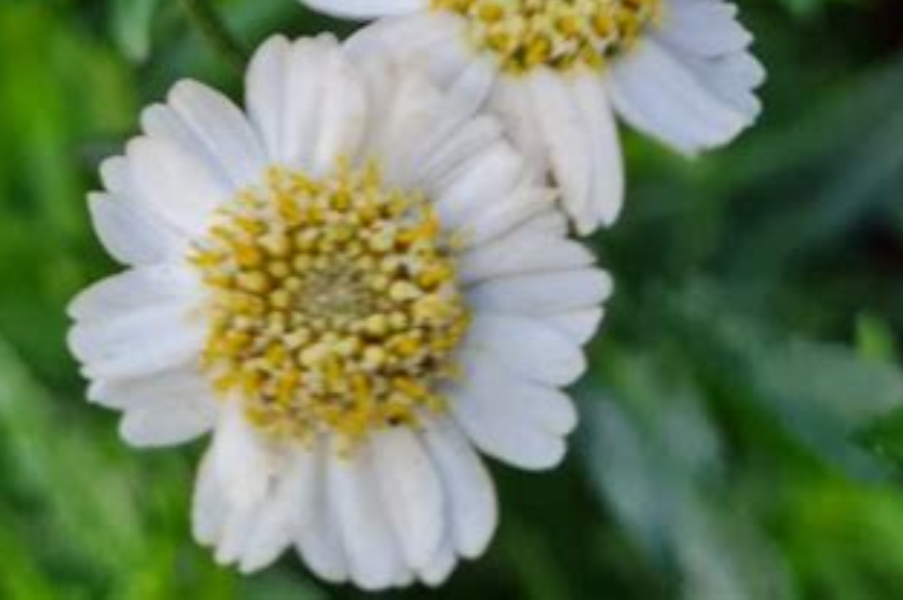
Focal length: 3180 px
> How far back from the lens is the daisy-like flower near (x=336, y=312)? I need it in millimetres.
106 millimetres
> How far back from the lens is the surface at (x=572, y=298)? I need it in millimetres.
102 millimetres
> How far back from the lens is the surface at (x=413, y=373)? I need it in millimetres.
104 millimetres
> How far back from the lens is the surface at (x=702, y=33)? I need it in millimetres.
106 millimetres
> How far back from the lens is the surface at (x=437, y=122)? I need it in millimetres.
103 millimetres
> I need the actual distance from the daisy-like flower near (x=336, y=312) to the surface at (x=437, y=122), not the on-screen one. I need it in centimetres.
0.8 centimetres
